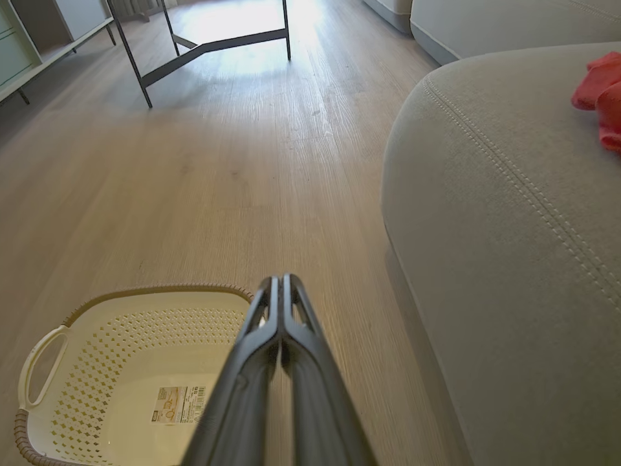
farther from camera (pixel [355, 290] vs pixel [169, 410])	pixel [355, 290]
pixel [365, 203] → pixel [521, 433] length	56.6 cm
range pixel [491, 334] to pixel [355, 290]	33.5 cm
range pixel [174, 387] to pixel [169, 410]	3.3 cm
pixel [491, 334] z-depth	27.5 cm
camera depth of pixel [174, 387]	48.3 cm
